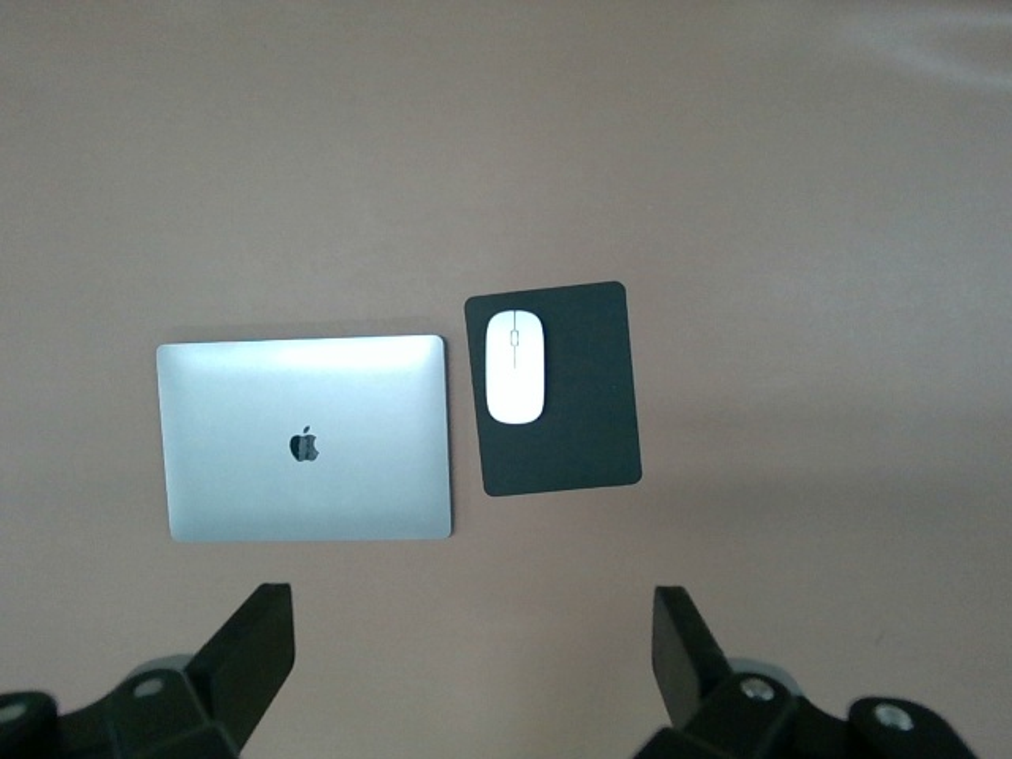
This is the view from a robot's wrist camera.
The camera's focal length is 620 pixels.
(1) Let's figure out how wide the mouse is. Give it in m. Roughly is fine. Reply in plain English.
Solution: The mouse is roughly 0.06 metres across.
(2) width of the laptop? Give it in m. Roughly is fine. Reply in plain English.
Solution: For the laptop, the width is 0.21 metres.
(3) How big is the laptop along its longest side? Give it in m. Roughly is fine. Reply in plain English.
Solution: The length of the laptop is about 0.30 metres.
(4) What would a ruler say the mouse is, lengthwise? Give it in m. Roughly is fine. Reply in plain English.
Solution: In real life, the mouse is about 0.12 metres long.
